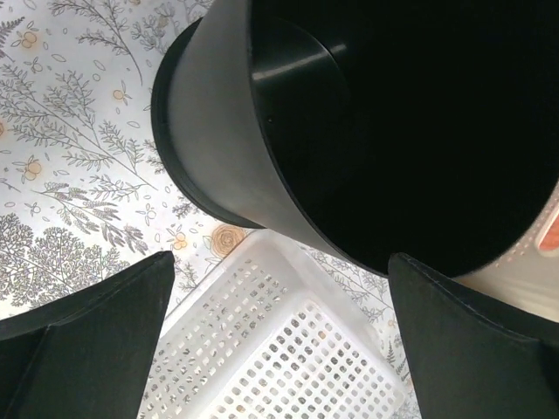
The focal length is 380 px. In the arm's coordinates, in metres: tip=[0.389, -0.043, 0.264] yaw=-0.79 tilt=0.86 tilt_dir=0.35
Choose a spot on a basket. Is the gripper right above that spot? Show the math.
Basket: at (265, 353)
Where the gripper would land: (174, 206)
Gap right in the image ≈ 0.059 m
Gap up in the image ≈ -0.126 m
Image right, in the arm's axes = (cos(yaw), sin(yaw)) = (cos(-0.79), sin(-0.79)) = (0.704, -0.710)
Image up, in the arm's axes = (-sin(yaw), cos(yaw)) = (0.710, 0.704)
Move = gap right × image right + gap up × image up = 0.059 × (0.704, -0.710) + (-0.126) × (0.710, 0.704) = (-0.048, -0.131) m
Target = tip + move = (0.389, -0.043) + (-0.048, -0.131) = (0.341, -0.174) m
Length of the move = √((-0.048)² + (-0.131)²) = 0.140 m
Lined up (within 0.02 m)? 0.140 ≥ 0.02, so no
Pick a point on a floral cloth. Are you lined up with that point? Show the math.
Floral cloth: at (50, 202)
Where the gripper would land: (174, 206)
Gap right in the image ≈ -0.108 m
Gap up in the image ≈ 0.007 m
Image right, in the arm's axes = (cos(yaw), sin(yaw)) = (cos(-0.79), sin(-0.79)) = (0.704, -0.710)
Image up, in the arm's axes = (-sin(yaw), cos(yaw)) = (0.710, 0.704)
Move = gap right × image right + gap up × image up = -0.108 × (0.704, -0.710) + 0.007 × (0.710, 0.704) = (-0.071, 0.082) m
Target = tip + move = (0.389, -0.043) + (-0.071, 0.082) = (0.318, 0.039) m
Length of the move = √((-0.071)² + 0.082²) = 0.108 m
Lined up (within 0.02 m)? 0.108 ≥ 0.02, so no
